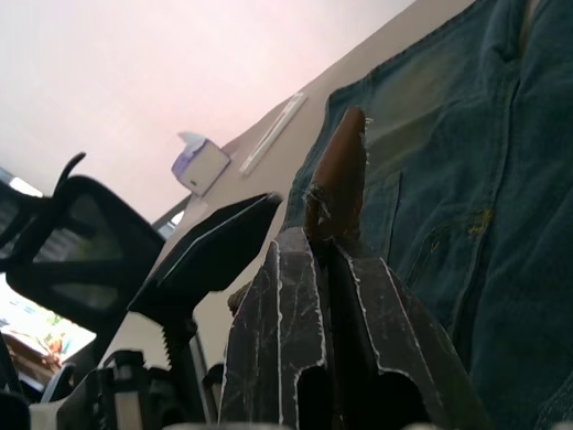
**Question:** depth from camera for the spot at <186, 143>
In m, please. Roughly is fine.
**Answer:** Around 0.89 m.

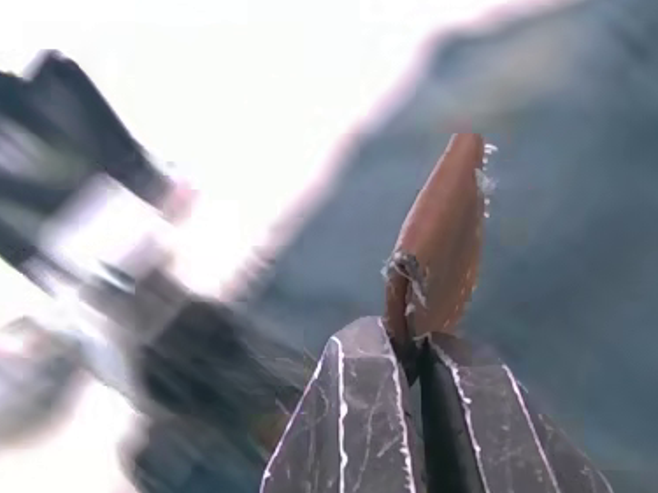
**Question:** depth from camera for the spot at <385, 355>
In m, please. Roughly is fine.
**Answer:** Around 0.08 m.

